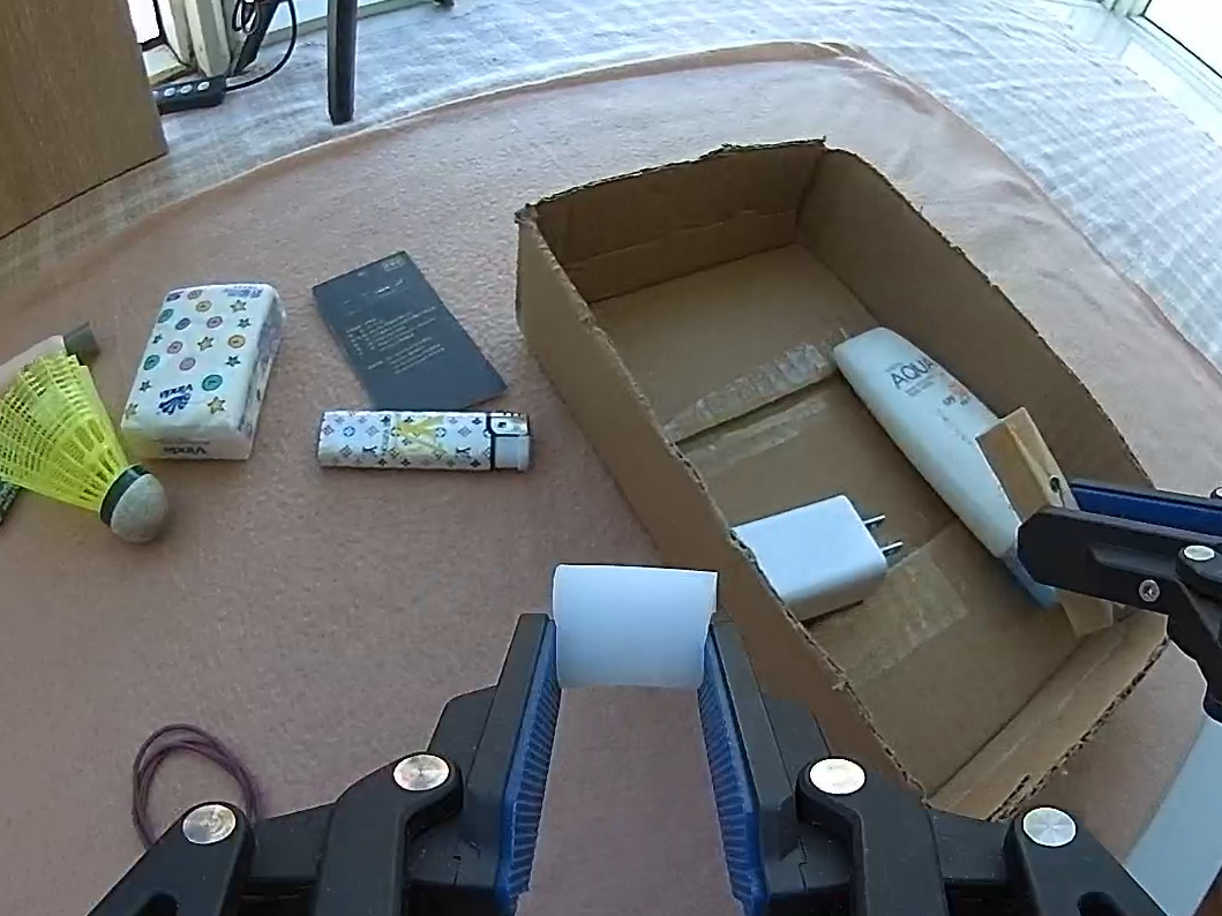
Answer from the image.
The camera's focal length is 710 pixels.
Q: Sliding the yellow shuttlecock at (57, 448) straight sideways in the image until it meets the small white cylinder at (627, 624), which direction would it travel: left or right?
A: Right
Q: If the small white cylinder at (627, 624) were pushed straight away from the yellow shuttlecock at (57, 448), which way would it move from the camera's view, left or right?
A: Right
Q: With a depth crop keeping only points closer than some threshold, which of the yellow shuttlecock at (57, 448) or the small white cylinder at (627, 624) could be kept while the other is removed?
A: The small white cylinder
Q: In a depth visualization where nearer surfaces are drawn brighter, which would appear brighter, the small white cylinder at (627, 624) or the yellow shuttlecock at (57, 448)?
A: The small white cylinder
